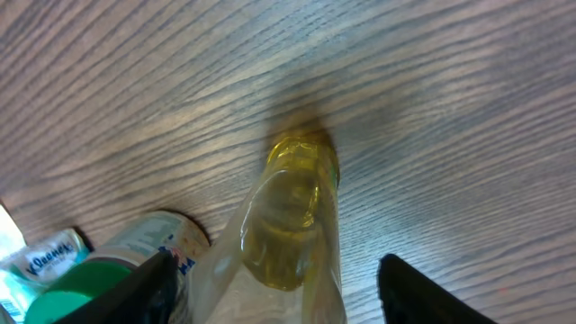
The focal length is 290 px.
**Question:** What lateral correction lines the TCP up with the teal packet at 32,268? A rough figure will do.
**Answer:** Estimate: 17 centimeters left.

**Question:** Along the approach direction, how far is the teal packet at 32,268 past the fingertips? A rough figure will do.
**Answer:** It's 7 centimeters.

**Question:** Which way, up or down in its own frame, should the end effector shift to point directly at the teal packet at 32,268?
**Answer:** The gripper should go down.

